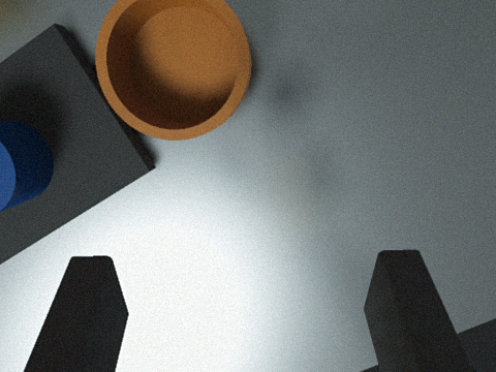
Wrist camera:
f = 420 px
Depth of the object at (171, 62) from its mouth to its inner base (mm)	24
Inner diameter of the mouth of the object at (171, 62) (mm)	56
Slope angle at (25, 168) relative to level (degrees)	90
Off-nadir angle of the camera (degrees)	13
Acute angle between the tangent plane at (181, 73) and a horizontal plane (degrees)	0
